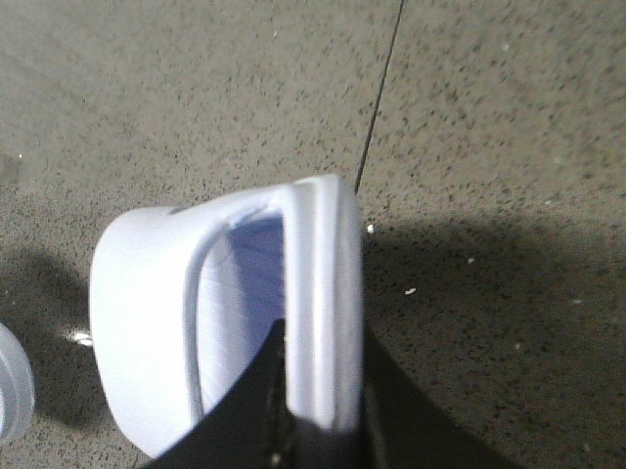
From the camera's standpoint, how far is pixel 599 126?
210 mm

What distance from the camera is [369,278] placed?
244 millimetres

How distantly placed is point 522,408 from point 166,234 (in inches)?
5.99

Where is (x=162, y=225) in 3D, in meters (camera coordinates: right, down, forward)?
(-0.045, 0.001, 0.147)

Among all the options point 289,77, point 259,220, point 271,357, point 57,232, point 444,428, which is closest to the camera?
point 444,428

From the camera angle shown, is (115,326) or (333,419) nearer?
(333,419)

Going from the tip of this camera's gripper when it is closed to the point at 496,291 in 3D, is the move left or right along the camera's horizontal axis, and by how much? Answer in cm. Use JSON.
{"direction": "right", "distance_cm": 7.8}

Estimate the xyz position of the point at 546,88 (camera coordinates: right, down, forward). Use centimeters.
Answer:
(11.1, -6.3, 22.7)

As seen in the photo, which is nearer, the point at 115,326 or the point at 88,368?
the point at 115,326

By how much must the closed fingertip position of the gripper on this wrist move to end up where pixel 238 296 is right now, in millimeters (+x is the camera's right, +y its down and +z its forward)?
(-26, -8, 38)

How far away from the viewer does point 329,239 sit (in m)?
0.088

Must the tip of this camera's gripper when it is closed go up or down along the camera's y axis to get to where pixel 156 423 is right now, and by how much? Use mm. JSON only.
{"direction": "down", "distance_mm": 26}

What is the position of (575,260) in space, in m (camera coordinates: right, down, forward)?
(0.108, 0.015, 0.198)

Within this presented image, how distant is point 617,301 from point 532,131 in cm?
8.3

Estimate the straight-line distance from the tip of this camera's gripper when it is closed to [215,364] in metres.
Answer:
0.048

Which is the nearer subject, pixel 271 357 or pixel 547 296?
pixel 271 357

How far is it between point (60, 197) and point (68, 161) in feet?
0.117

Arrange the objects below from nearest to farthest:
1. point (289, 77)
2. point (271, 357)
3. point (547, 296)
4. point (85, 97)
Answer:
point (271, 357) < point (547, 296) < point (289, 77) < point (85, 97)

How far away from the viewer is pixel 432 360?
215mm

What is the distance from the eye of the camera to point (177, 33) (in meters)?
0.415

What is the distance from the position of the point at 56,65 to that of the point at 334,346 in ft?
1.812

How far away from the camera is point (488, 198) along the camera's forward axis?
225 millimetres

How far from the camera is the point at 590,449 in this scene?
0.175 m

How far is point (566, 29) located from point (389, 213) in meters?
0.120

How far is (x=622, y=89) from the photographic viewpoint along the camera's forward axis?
0.686 ft

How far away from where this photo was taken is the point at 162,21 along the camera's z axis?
43.4 cm

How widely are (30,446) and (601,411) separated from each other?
354 mm
